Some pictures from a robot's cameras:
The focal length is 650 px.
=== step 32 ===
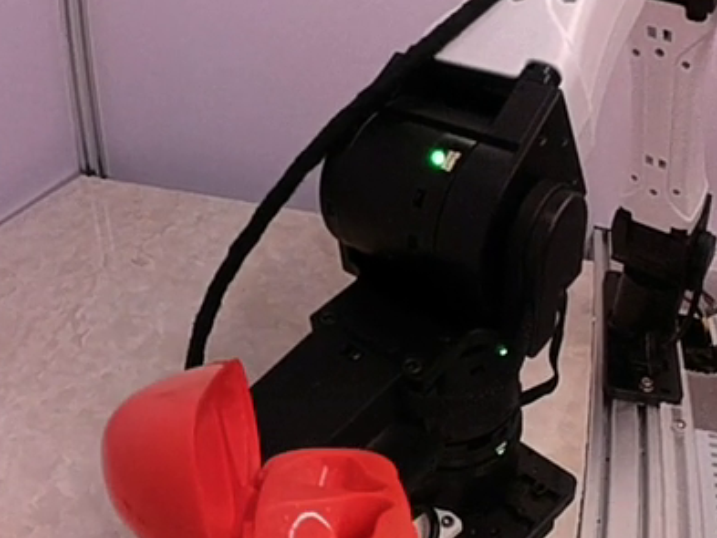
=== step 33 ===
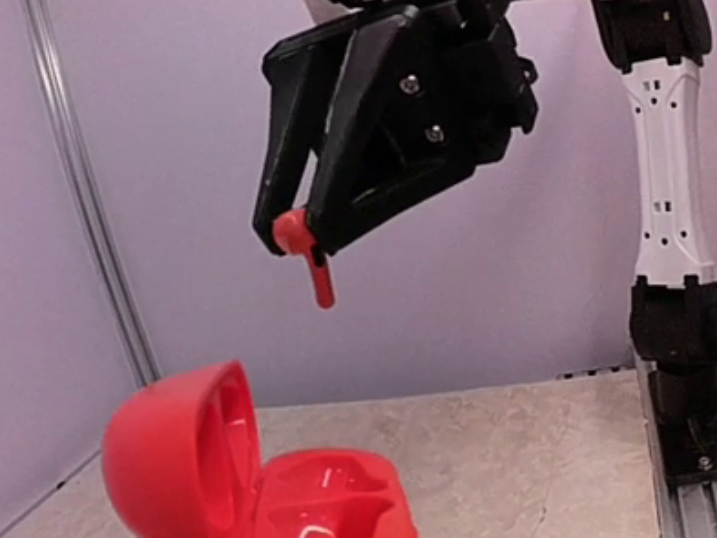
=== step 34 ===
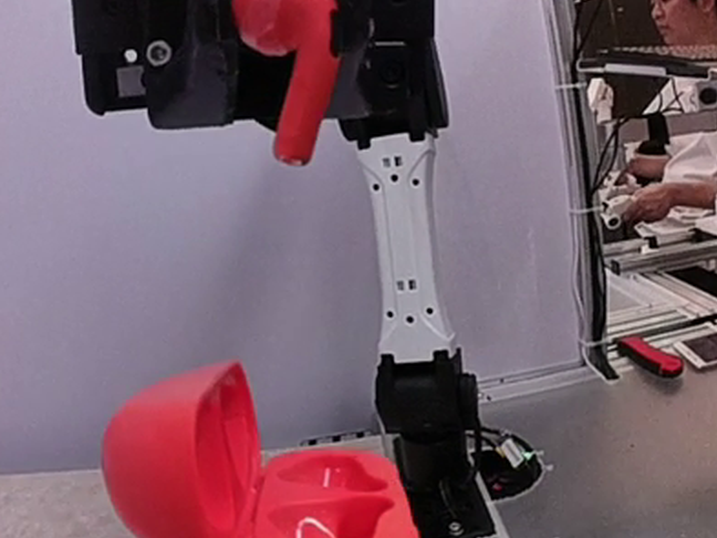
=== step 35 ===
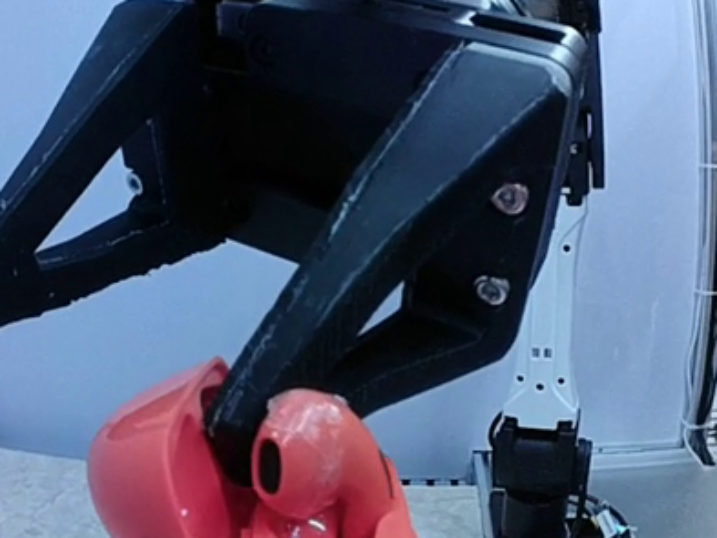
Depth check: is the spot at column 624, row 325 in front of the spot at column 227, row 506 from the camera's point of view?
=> no
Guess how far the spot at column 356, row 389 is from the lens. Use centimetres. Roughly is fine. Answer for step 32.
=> The distance from the camera to the spot at column 356, row 389 is 20 centimetres.
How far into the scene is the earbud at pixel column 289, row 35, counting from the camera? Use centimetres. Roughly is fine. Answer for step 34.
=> Looking through the camera, the earbud at pixel column 289, row 35 is about 9 centimetres away.
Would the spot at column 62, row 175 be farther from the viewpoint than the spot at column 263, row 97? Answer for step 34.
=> yes
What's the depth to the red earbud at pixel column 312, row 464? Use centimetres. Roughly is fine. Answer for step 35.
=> From the lens, the red earbud at pixel column 312, row 464 is about 7 centimetres away.
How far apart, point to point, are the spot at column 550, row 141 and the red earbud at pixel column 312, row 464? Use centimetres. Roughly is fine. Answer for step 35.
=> Taking depth into account, the spot at column 550, row 141 and the red earbud at pixel column 312, row 464 are 7 centimetres apart.
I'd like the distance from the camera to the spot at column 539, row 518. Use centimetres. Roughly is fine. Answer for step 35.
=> The spot at column 539, row 518 has a depth from the camera of 55 centimetres.
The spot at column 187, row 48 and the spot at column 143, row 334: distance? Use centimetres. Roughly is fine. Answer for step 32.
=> In the real scene, the spot at column 187, row 48 and the spot at column 143, row 334 are separated by 44 centimetres, point to point.
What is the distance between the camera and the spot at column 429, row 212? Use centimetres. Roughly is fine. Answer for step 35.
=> The spot at column 429, row 212 sits 9 centimetres from the camera.
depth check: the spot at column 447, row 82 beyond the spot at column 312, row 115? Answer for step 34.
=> yes
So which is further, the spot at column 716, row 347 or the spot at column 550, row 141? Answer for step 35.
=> As for the spot at column 716, row 347 and the spot at column 550, row 141, the farther away is the spot at column 716, row 347.
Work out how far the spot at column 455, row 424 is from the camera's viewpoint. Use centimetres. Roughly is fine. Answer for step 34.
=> The distance between the lens and the spot at column 455, row 424 is 56 centimetres.
